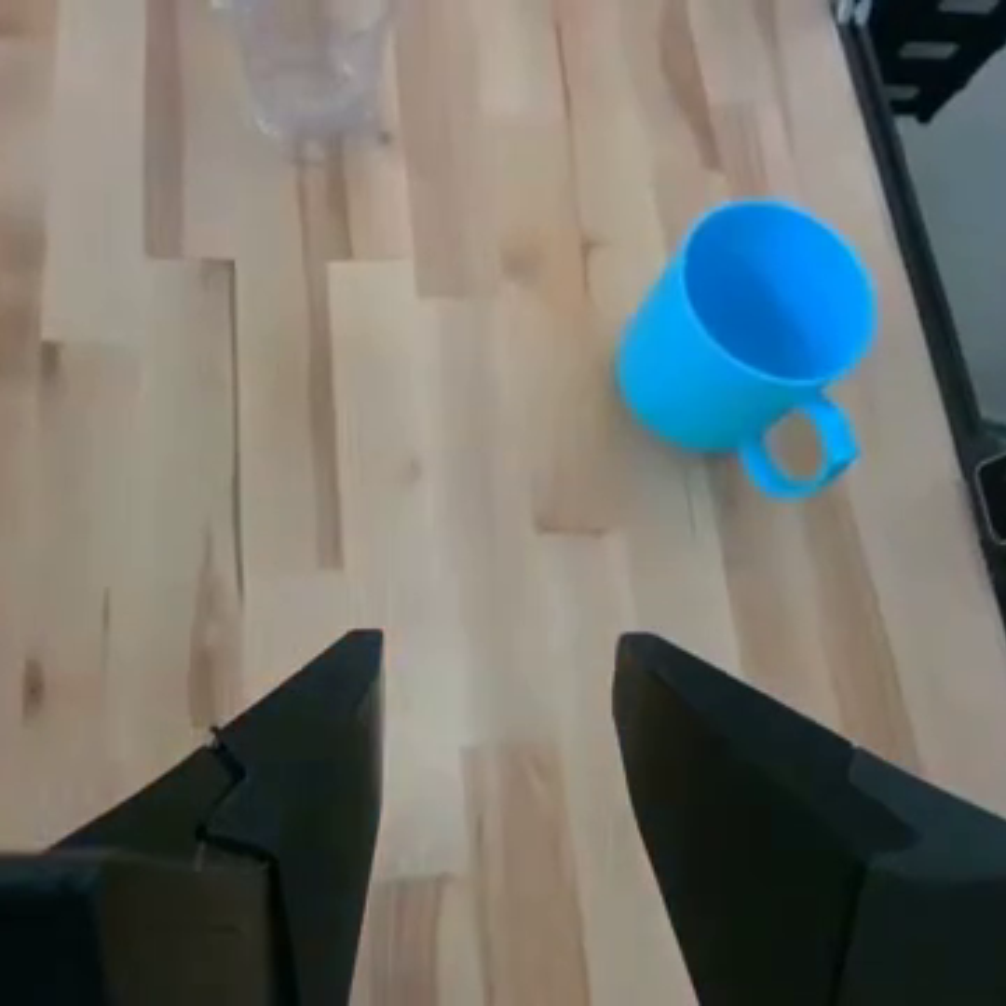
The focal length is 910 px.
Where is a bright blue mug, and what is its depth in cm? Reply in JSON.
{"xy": [753, 322], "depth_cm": 43.1}
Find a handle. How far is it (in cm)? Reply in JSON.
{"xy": [783, 487], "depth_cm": 40.3}
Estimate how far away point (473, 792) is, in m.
0.374
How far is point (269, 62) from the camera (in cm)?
47.3
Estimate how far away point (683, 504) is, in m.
0.430
